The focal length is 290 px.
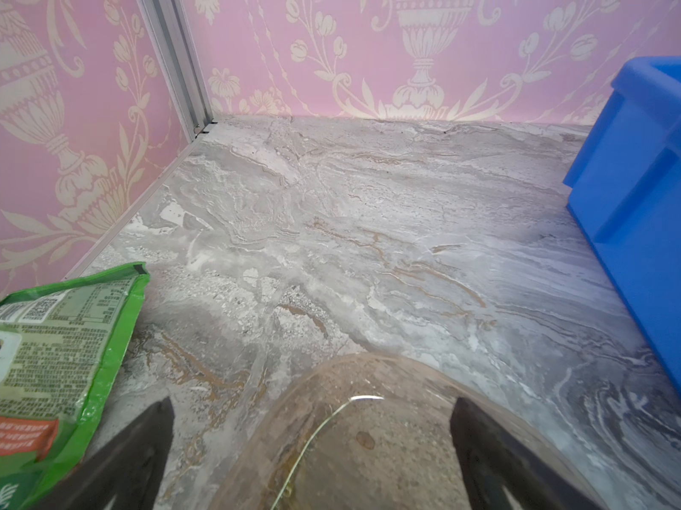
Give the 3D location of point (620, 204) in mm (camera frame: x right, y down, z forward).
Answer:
(166, -29, 189)

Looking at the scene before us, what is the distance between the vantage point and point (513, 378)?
16.4 centimetres

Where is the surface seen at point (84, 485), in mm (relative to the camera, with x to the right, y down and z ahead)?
(-55, 47, 57)

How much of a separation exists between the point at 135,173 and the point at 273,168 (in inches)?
7.42

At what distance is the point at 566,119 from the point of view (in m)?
0.392

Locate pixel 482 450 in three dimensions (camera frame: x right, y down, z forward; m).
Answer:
(0.038, 0.049, 0.082)

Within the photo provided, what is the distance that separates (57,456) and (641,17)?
57.1 centimetres

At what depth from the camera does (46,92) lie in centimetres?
22.6

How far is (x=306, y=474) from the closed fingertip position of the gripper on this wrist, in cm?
5.9

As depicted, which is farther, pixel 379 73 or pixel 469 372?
pixel 379 73

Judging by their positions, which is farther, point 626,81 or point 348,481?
point 626,81

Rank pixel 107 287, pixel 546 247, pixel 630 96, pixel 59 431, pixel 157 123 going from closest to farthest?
pixel 59 431, pixel 107 287, pixel 630 96, pixel 546 247, pixel 157 123

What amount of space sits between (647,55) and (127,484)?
535mm

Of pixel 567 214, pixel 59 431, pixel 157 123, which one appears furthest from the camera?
pixel 157 123

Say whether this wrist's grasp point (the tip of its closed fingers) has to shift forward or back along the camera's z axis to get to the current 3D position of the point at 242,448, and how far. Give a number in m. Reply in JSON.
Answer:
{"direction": "forward", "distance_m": 0.043}

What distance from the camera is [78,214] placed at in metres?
0.267

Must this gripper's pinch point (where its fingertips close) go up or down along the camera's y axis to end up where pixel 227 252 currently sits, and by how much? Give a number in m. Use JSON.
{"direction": "up", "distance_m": 0.051}

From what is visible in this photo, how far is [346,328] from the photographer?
0.594 feet

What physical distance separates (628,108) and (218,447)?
0.975ft

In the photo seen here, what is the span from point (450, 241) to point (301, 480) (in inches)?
7.00

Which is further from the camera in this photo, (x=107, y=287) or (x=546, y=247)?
(x=546, y=247)

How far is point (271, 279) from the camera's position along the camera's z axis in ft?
0.669

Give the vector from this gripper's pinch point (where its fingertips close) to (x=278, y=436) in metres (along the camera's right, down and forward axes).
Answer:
(-0.021, 0.035, 0.047)

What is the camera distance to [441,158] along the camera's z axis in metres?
0.311

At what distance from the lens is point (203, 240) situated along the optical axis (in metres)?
0.228

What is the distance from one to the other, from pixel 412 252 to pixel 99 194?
329 millimetres

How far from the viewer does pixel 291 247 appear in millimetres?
225
